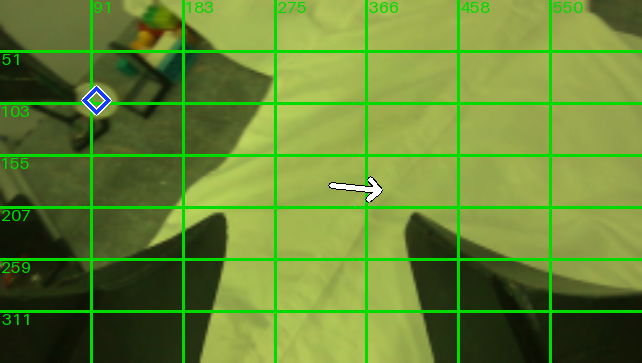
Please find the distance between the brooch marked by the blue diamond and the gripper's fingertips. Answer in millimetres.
337 mm.
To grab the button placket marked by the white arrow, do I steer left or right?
Right.
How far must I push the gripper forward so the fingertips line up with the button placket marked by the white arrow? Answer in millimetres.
133 mm.
